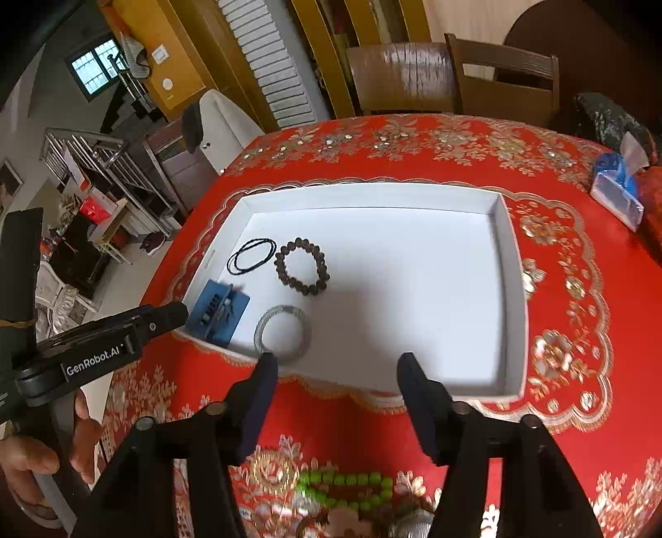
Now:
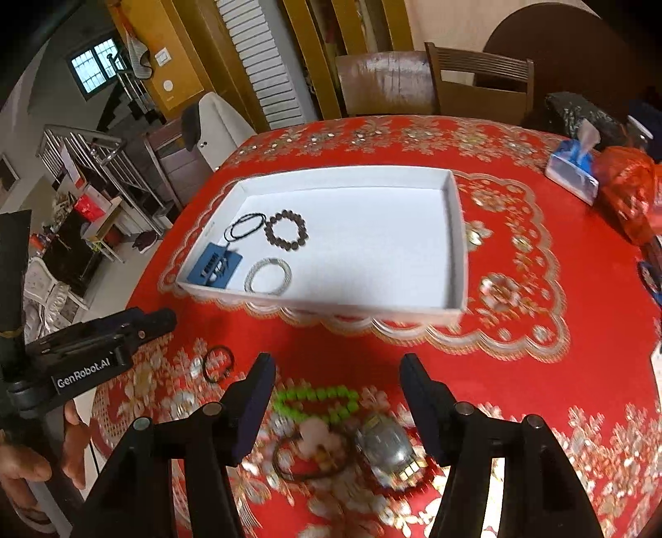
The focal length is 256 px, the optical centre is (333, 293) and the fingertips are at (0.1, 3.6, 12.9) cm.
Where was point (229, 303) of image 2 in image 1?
[237, 358]
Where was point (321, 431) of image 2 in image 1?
[350, 517]
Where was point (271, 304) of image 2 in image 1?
[287, 367]
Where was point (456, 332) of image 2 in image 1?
[505, 408]
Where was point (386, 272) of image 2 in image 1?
[426, 330]
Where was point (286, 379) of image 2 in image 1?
[310, 459]
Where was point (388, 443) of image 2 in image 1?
[423, 536]
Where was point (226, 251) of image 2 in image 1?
[230, 291]
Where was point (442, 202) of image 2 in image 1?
[490, 233]
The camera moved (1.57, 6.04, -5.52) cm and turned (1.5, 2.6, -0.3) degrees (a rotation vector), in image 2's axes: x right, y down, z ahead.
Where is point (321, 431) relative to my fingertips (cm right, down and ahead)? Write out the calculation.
In image 1: (350, 517)
Lens distortion: too large to triangulate
Depth by eye ≈ 18.5 cm
Right of the camera ≈ -1.0 cm
Down from the camera ≈ 11.1 cm
Offset = (right, down, depth) - fingertips = (-1.0, 11.1, 18.5) - (0.1, 3.6, 12.9) = (-1.1, 7.5, 5.6) cm
Would the fingertips close on that exact spot? no
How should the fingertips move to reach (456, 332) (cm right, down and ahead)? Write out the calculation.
In image 1: (505, 408)
Lens distortion: too large to triangulate
Depth by eye ≈ 21.4 cm
Right of the camera ≈ 11.3 cm
Down from the camera ≈ 3.6 cm
Offset = (right, down, depth) - fingertips = (11.3, 3.6, 21.4) - (0.1, 3.6, 12.9) = (11.2, 0.0, 8.5) cm
Would the fingertips close on that exact spot? no
